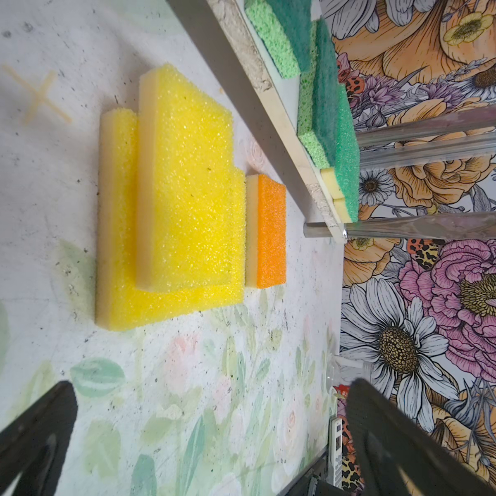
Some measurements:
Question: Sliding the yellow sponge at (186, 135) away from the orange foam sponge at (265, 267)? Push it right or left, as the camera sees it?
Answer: Left.

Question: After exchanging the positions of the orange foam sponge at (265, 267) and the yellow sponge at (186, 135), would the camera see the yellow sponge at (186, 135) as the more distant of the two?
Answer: Yes.

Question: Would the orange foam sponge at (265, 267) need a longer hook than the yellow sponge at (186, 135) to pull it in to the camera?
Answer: Yes.

